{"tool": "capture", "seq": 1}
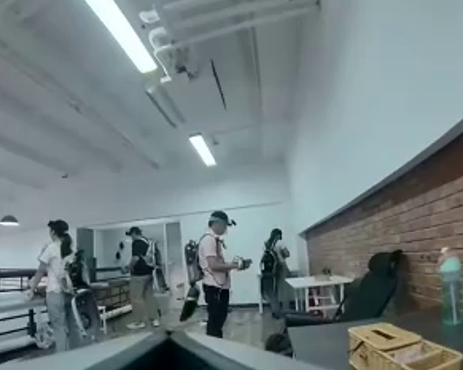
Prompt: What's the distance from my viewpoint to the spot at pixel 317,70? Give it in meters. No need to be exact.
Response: 2.2

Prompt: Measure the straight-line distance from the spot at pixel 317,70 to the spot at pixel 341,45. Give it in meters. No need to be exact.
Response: 0.6

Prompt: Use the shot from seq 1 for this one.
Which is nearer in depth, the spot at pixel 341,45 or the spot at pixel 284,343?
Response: spot at pixel 284,343

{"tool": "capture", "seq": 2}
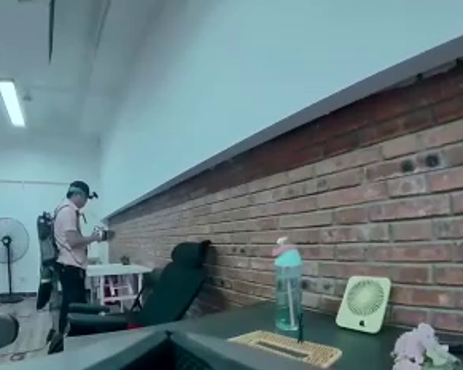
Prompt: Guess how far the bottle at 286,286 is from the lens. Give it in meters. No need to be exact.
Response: 0.7

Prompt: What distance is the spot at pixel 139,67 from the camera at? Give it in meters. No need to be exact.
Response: 2.4

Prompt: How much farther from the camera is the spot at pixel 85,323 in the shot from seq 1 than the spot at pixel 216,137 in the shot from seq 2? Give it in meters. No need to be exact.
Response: 0.7

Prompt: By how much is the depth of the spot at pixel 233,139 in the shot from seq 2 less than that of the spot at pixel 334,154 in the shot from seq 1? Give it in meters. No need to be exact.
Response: 1.1

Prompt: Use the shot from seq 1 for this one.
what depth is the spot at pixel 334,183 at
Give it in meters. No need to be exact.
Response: 2.3

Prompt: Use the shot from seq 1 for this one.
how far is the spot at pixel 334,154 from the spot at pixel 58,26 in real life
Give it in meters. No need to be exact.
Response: 3.0

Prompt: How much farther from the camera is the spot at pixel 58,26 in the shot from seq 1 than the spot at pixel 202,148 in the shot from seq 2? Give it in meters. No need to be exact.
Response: 0.6

